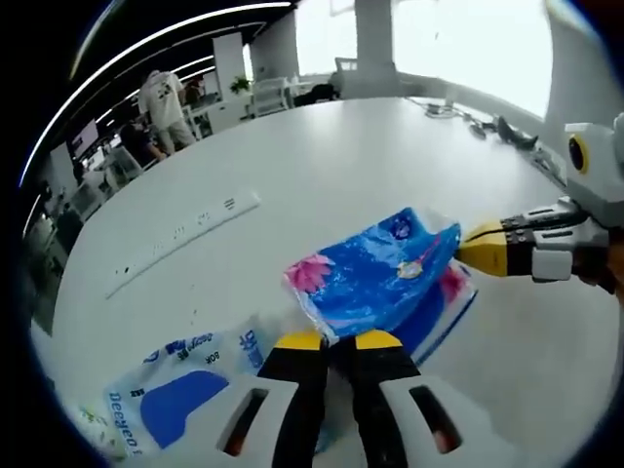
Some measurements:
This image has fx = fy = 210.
**Question:** For this image, determine the depth of pixel (162, 196). (in cm)
**Answer:** 32.1

**Question:** How far into the scene is pixel (256, 161), counting from the camera, in cm?
**Answer:** 35.8

**Question:** Pixel (415, 210) is how far from the camera, in cm?
**Answer:** 23.2

**Question:** Which is farther out, pixel (261, 105) or pixel (373, 235)?
**Answer:** pixel (261, 105)

**Question:** How far from the camera would you say pixel (476, 127) is, in cm?
**Answer:** 52.2

